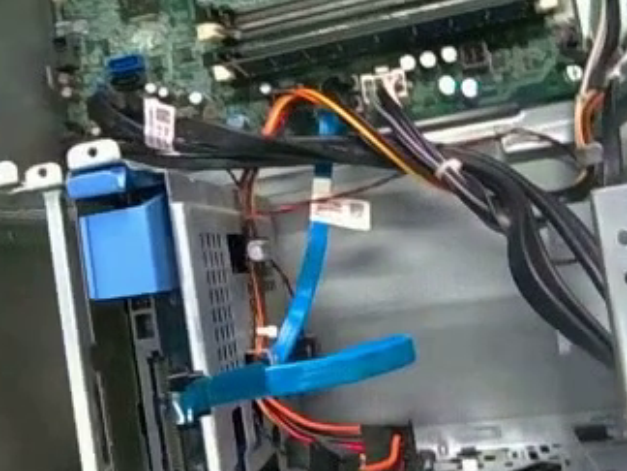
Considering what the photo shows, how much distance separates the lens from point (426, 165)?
29.8 cm

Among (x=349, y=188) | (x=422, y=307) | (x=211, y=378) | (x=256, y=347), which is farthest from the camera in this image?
(x=422, y=307)

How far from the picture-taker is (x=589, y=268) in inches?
10.03

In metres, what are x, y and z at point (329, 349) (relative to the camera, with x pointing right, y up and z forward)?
(0.007, -0.056, 0.379)

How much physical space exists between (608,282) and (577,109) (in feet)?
0.48

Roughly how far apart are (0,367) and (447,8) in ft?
0.80

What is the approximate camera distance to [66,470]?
1.064 ft

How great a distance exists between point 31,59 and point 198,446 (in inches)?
8.48

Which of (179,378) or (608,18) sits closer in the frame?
(179,378)

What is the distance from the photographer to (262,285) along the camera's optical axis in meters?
0.31

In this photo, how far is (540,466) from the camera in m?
0.32

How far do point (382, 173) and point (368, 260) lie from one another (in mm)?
68

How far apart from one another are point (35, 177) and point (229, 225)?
82mm

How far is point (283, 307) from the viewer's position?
33.9cm

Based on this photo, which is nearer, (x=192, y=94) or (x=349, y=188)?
(x=349, y=188)

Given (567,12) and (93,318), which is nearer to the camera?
(93,318)

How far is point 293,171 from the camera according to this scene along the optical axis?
0.33 metres

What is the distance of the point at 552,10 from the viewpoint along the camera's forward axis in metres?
0.34

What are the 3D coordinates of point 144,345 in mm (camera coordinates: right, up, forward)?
(-52, -34, 232)

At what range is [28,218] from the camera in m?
0.33

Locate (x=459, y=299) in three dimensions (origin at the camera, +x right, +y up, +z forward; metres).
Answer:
(0.067, -0.030, 0.369)

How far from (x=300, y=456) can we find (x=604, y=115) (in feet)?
0.57

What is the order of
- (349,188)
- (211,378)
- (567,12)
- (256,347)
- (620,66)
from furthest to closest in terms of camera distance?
(567,12)
(349,188)
(256,347)
(620,66)
(211,378)
